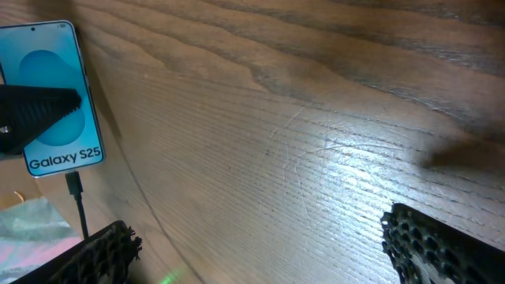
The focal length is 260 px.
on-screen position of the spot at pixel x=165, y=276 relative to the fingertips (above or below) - Below.
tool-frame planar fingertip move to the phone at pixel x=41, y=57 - Left by 0.202 metres, up by 0.042 metres.
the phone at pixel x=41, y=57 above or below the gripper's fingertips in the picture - Above.
